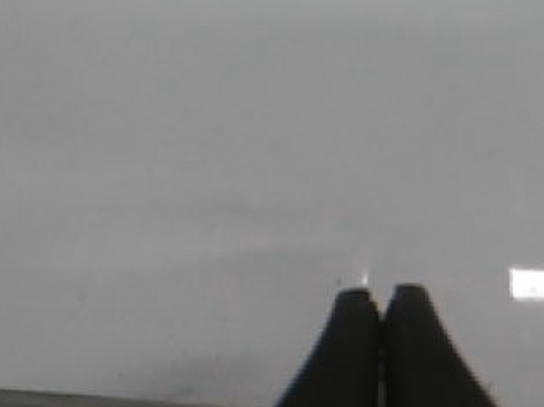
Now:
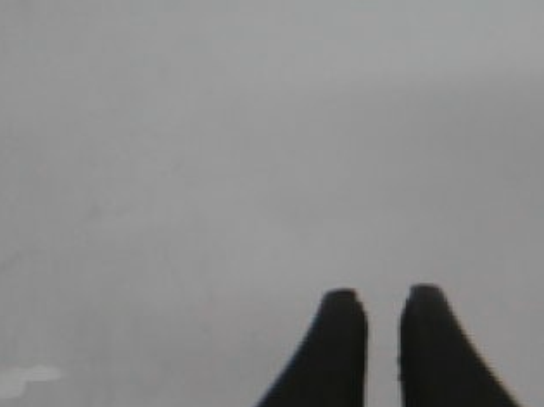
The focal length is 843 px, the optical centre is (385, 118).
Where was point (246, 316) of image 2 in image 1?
out of view
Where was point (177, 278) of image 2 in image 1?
out of view
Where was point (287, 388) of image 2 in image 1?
on the gripper
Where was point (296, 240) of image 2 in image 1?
out of view
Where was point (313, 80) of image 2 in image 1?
out of view
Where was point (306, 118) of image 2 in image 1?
out of view
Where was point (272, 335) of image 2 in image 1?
out of view
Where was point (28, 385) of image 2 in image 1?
out of view
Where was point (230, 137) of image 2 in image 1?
out of view
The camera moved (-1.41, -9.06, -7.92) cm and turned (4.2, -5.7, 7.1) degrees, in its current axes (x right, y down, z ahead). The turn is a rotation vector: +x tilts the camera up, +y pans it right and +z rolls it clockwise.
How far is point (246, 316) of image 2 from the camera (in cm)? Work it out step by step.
Match in image 1: out of view, so can't triangulate
Depth ≈ 26.1 cm
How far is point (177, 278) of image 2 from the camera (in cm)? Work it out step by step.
Match in image 1: out of view, so can't triangulate
Depth ≈ 26.6 cm
